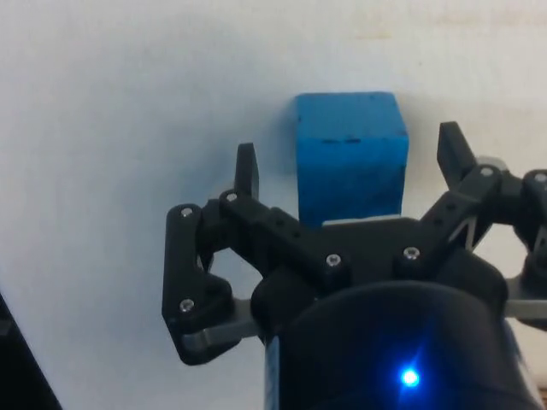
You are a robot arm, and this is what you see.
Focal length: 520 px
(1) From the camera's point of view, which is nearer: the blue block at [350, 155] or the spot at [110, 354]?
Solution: The blue block at [350, 155].
